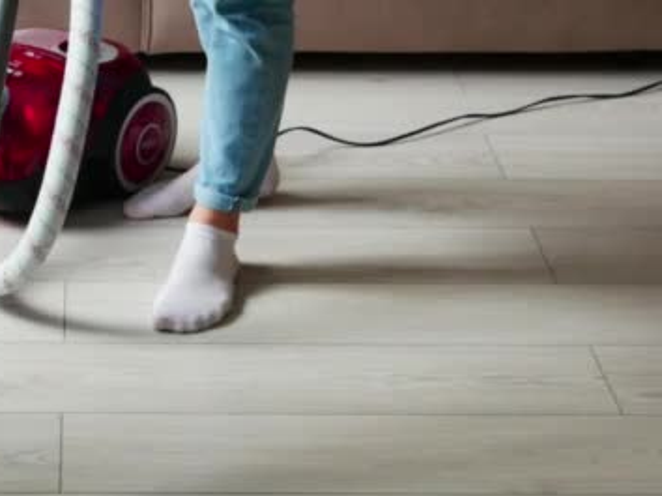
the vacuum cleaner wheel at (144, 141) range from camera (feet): 11.6
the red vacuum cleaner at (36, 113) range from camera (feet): 11.1
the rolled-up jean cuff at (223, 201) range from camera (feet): 10.7
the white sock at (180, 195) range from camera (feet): 11.6
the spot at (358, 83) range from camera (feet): 13.4
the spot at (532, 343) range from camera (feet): 10.5
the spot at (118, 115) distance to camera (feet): 11.3
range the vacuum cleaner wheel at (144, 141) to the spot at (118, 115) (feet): 0.3
